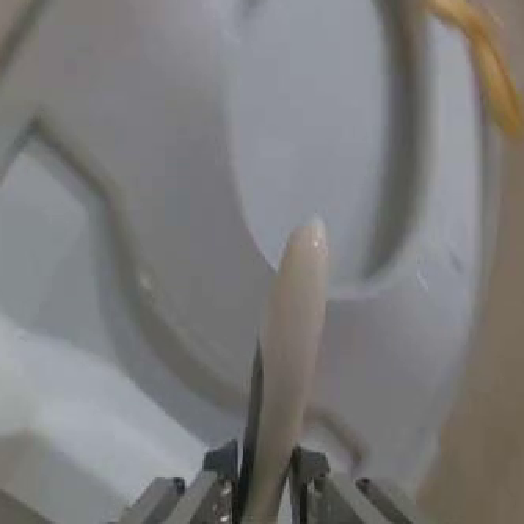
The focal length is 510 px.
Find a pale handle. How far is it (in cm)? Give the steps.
Pixel: (287, 336)
Edges: (264, 368), (312, 378)
Apparent span = √((312 − 264)² + (378 − 368)²) = 49 px
Real span ≈ 1.6 cm
Distance = focal length × real span / apparent span = 510 × 1.6 / 49 = 16.7 cm
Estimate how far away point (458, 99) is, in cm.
49.8
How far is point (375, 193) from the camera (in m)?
0.491
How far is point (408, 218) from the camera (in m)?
0.446
